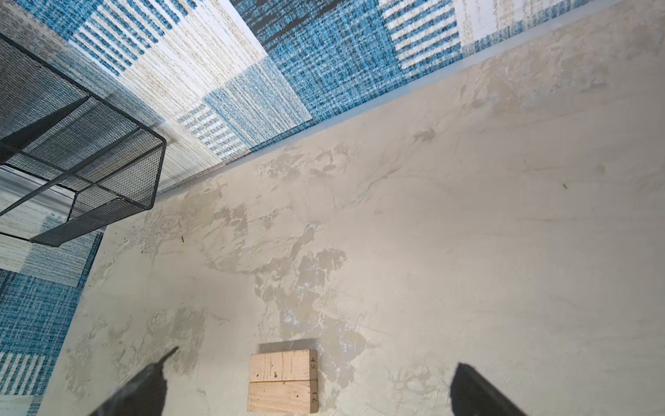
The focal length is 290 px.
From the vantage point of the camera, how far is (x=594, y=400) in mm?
194

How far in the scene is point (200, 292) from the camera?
0.41 meters

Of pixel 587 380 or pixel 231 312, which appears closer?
pixel 587 380

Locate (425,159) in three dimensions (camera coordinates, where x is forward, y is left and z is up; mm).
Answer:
(323, -96, 48)

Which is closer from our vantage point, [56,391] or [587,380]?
[587,380]

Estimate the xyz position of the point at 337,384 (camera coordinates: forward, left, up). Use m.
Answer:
(0.267, -0.003, -0.152)

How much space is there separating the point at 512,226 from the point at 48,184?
0.72 metres

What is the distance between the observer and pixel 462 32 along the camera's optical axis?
36.0cm

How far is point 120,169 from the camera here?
0.53m

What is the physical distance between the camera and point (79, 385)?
45.8 cm

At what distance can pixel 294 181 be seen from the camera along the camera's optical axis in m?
0.41

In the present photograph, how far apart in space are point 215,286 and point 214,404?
136mm

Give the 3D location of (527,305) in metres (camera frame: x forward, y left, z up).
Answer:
(0.229, -0.143, -0.068)

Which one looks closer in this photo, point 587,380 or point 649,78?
point 587,380

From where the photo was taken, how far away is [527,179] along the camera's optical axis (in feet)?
0.88

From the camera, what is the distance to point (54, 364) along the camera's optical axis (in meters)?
0.58

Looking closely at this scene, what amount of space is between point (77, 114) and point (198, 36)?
25.6 centimetres

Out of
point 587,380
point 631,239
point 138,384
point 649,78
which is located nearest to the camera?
point 138,384

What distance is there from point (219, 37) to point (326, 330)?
0.35 metres

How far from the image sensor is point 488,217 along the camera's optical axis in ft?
0.88

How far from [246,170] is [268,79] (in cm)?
13.8

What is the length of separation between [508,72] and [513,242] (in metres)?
0.17

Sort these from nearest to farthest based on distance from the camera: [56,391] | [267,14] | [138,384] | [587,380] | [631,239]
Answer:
[138,384], [587,380], [631,239], [267,14], [56,391]
